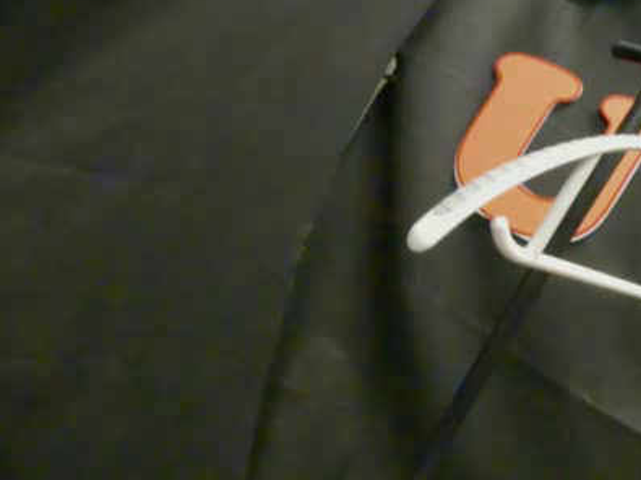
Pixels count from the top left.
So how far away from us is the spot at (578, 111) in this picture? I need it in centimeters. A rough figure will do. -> 68 cm
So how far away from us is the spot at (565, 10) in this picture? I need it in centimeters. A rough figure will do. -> 72 cm
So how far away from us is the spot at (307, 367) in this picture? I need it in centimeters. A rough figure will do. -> 97 cm
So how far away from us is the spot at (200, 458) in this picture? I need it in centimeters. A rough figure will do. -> 97 cm
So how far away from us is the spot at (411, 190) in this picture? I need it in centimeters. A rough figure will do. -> 84 cm
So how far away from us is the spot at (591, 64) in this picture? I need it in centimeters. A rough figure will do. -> 68 cm
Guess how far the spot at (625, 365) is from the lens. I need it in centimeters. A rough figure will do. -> 60 cm
